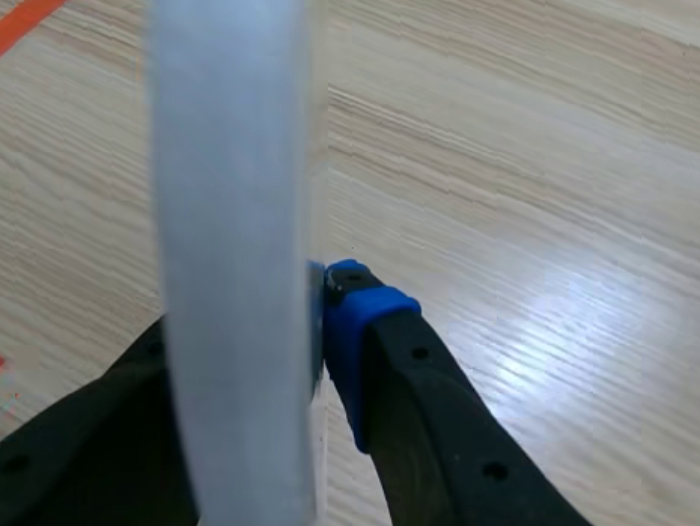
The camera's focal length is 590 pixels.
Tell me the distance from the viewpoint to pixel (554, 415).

~0.225 m

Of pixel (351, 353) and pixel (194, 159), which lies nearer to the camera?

pixel (194, 159)

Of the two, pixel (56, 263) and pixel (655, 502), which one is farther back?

pixel (56, 263)

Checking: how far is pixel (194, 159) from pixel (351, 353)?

~0.056 m

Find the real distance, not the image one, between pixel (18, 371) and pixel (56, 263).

~0.047 m

